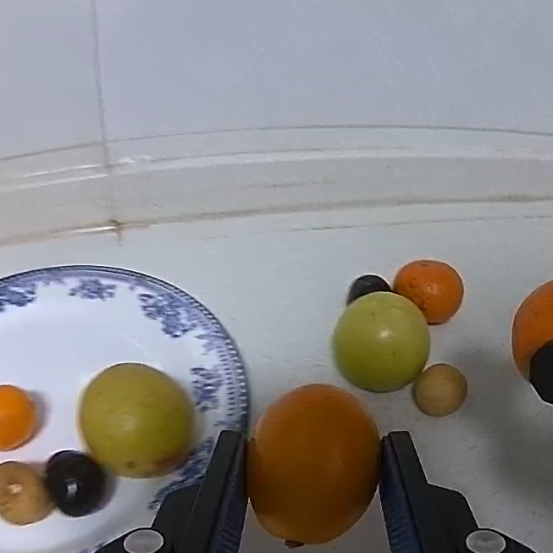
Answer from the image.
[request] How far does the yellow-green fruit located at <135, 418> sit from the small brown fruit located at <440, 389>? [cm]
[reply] about 14.1 centimetres
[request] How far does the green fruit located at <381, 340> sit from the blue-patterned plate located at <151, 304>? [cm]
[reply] about 13.4 centimetres
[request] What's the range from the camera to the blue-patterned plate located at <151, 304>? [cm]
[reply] about 28.8 centimetres
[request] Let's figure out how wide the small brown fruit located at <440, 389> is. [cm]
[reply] about 2.6 centimetres
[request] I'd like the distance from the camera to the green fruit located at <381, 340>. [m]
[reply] about 0.246 metres
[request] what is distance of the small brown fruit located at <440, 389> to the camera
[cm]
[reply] about 24.5 centimetres
